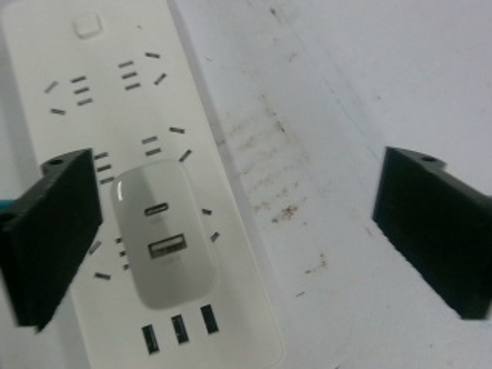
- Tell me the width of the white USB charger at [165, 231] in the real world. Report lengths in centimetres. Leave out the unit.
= 3.7
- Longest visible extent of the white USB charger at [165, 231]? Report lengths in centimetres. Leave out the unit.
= 6.8
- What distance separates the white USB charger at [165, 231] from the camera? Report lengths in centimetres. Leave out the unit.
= 15.7
